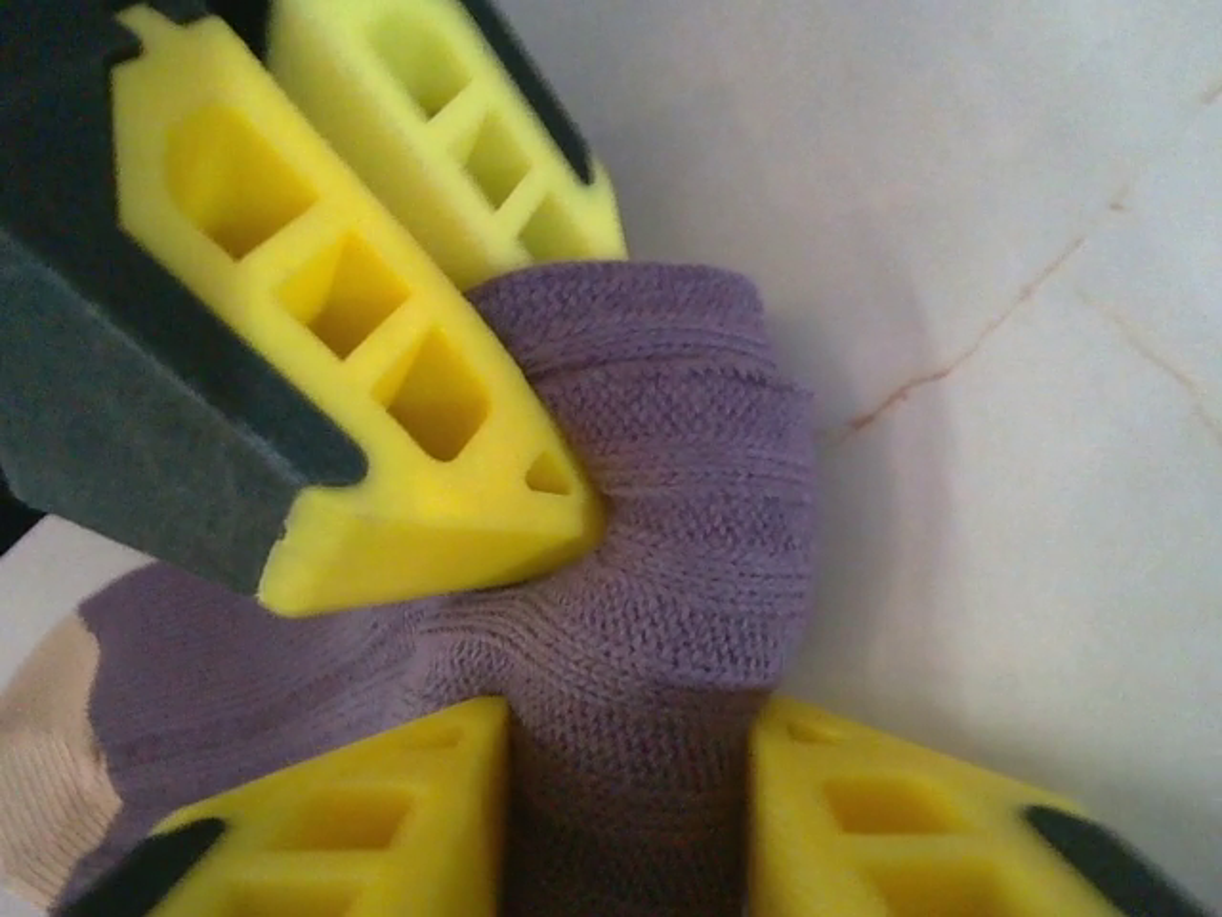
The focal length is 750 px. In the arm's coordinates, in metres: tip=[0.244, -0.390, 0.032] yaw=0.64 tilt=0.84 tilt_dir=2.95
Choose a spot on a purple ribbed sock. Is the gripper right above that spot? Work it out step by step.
Purple ribbed sock: pixel (634, 660)
Where the gripper would land: (624, 737)
Gap right in the picture ≈ 0.013 m
Gap up in the picture ≈ 0.012 m
Picture right, in the arm's axes = (cos(yaw), sin(yaw)) = (cos(0.64), sin(0.64)) = (0.802, 0.597)
Picture up, in the arm's axes = (-sin(yaw), cos(yaw)) = (-0.597, 0.802)
Move = gap right * picture right + gap up * picture up = 0.013 * (0.802, 0.597) + 0.012 * (-0.597, 0.802) = (0.003, 0.017) m
New position = tip + move = (0.244, -0.390) + (0.003, 0.017) = (0.247, -0.373) m
Distance to move = sqrt(0.003^2 + 0.017^2) = 0.017 m
Lined up (within 0.02 m)? 0.017 < 0.02, so yes
